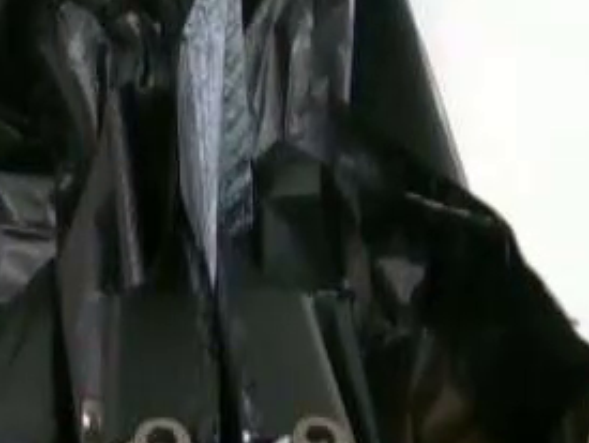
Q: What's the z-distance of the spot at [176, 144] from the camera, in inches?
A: 5.1 inches
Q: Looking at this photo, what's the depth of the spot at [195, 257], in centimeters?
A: 12.6 centimeters
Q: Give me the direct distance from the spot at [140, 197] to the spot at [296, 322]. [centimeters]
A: 3.7 centimeters
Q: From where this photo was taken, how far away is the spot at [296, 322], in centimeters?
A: 11.8 centimeters
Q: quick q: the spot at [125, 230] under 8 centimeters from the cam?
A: no
